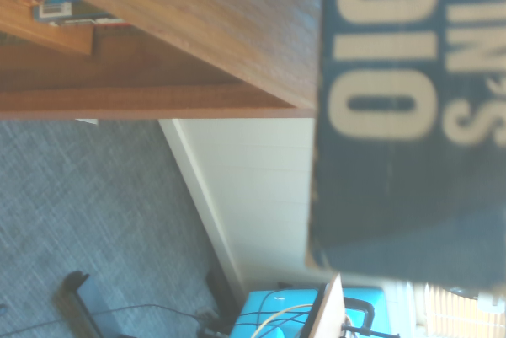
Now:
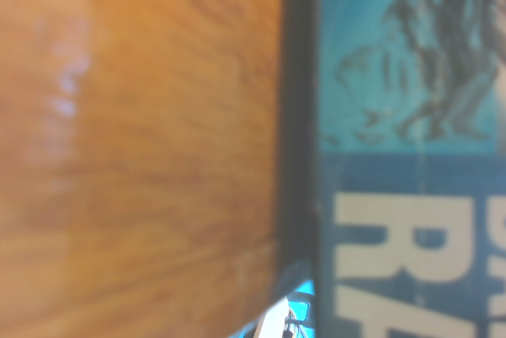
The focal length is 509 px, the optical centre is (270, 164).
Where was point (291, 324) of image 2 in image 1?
[350, 332]
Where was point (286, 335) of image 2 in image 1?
out of view
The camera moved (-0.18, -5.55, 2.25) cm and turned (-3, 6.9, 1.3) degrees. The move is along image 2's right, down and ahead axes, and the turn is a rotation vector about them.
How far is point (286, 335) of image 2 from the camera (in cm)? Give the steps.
In image 1: out of view, so can't triangulate
Depth by eye ≈ 122.2 cm
